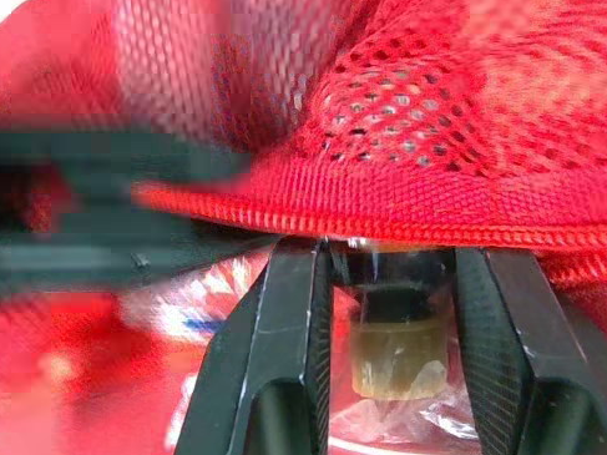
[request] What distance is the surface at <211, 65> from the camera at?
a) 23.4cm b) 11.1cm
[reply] b
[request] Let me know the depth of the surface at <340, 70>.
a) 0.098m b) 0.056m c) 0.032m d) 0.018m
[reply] a
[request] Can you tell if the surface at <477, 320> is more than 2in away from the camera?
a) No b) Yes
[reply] b
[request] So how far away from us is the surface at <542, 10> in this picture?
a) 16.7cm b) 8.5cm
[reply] b
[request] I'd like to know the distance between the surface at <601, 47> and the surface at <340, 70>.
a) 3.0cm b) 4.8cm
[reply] b
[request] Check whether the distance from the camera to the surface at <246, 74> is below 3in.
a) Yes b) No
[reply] b
